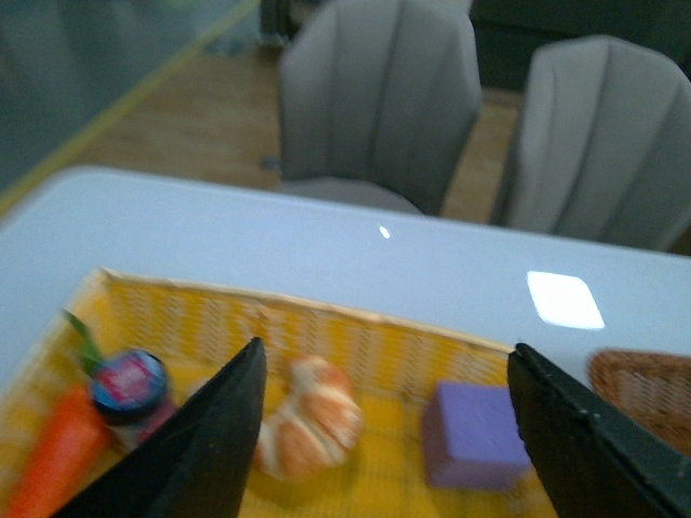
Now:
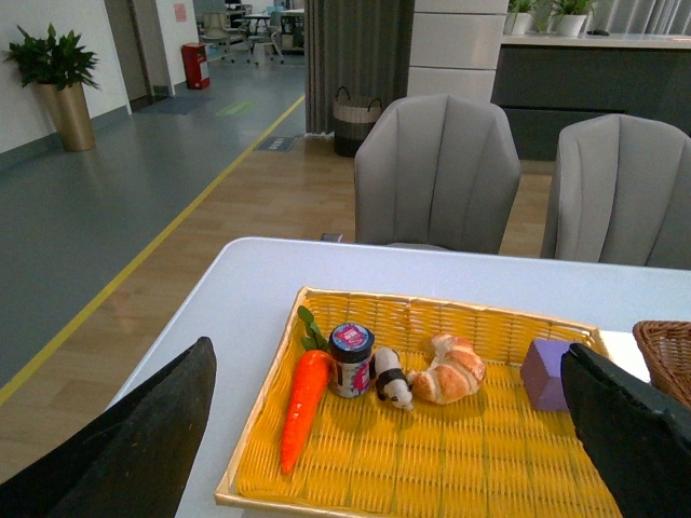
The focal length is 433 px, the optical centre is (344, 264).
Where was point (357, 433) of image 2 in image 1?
out of view
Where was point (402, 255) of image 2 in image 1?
[304, 207]
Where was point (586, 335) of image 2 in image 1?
hidden
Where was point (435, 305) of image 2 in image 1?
[305, 309]
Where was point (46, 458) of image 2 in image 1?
on the gripper
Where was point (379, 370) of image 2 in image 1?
hidden
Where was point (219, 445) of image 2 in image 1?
out of view
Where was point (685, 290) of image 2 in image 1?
[656, 281]
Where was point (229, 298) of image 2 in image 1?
[34, 263]
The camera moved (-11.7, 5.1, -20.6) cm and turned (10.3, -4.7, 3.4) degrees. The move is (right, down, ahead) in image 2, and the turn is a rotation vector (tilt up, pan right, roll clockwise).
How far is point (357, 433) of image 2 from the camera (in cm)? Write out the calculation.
In image 1: out of view, so can't triangulate
Depth ≈ 46.3 cm
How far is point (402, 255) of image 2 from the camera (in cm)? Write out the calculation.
In image 1: (304, 207)
Lens distortion: small
Without the rotation = (304, 207) rotated by (-10.3, 4.7, -3.4) degrees = (339, 287)
Parallax in x = 339 − 402 = -63 px
Pixels from centre = 339 − 344 = -5 px
Depth = (focal length × move right − pixels from centre × move ahead) ÷ parallax = (433 × (-11.7) − (-5) × (-20.6)) ÷ (-63) = (-5066.1 − 103) ÷ (-63) = -5169.1 ÷ (-63) = 82.0 cm
